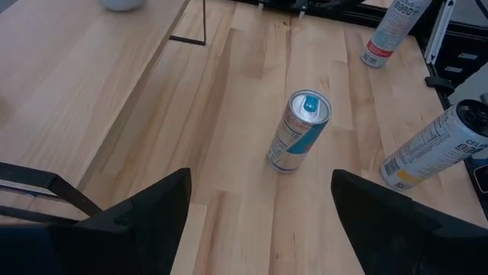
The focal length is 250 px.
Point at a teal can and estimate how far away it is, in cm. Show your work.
Location: (297, 132)
Opposite edges: (279, 124), (317, 139)
Apparent span = √((317 - 279)² + (139 - 124)²) = 41 px
Real span ≈ 5.0 cm
Depth = focal length × real span / apparent span = 250 × 5.0 / 41 = 30.5 cm
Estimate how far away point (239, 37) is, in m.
0.559
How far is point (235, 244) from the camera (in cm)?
32.4
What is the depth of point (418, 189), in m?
0.400
